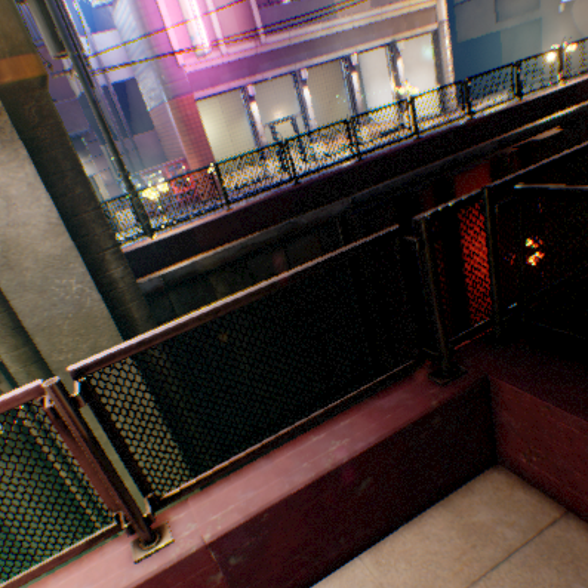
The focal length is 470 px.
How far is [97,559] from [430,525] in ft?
8.04

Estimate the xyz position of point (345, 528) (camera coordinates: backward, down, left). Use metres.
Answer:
(-3.34, 1.76, -0.39)

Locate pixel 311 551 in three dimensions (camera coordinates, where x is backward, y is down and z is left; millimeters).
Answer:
(-3247, 1892, -133)

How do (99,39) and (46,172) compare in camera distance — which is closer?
(46,172)

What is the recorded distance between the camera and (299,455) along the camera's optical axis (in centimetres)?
334

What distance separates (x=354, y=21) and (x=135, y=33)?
1034 cm

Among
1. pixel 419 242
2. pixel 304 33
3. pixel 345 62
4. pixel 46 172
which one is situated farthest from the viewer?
pixel 345 62

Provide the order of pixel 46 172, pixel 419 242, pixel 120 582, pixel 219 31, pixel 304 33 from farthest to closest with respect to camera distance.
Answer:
pixel 304 33, pixel 219 31, pixel 46 172, pixel 419 242, pixel 120 582

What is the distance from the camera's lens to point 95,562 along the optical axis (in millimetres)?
2937

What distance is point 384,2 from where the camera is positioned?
83.2 ft

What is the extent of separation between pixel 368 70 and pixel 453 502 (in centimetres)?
3423

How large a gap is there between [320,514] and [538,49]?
44245mm

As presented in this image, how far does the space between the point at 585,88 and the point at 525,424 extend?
19351mm

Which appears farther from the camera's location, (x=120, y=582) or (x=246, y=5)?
(x=246, y=5)

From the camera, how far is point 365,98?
113 ft

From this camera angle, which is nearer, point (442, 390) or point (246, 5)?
point (442, 390)

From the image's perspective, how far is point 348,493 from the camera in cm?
327

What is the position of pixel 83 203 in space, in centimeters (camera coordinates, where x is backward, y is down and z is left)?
(-973, -169, 410)

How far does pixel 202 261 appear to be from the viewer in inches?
517

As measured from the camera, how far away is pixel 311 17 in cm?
2398

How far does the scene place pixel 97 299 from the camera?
385 inches

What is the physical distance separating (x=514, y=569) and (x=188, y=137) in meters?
22.8

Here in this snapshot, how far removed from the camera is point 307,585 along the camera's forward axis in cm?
331
